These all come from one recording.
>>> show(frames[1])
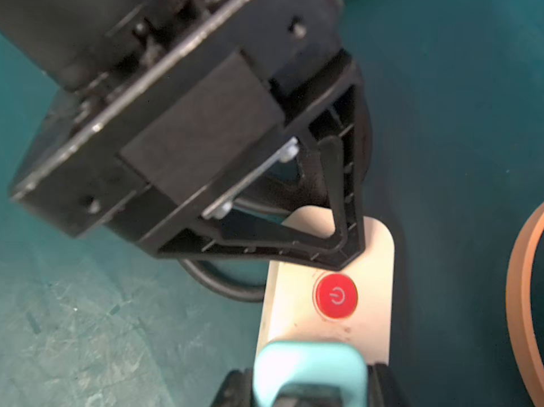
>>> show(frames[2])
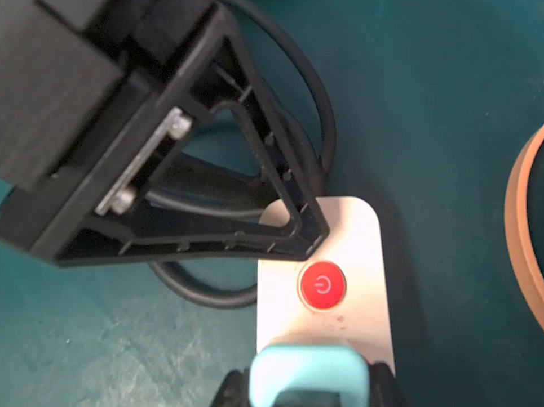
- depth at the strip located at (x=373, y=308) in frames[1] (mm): 144
